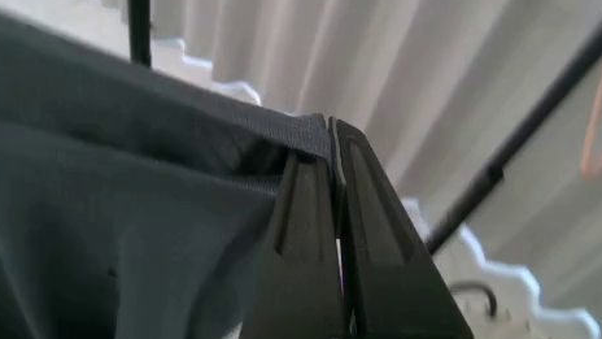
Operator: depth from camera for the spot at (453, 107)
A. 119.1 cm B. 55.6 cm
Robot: A.
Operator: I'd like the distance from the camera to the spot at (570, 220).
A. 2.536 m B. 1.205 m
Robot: B.
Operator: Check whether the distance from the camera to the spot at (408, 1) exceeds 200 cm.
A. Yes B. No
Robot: B.
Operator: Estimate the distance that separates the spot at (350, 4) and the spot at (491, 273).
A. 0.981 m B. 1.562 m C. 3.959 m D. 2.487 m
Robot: A.
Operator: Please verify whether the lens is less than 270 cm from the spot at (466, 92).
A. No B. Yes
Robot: B.
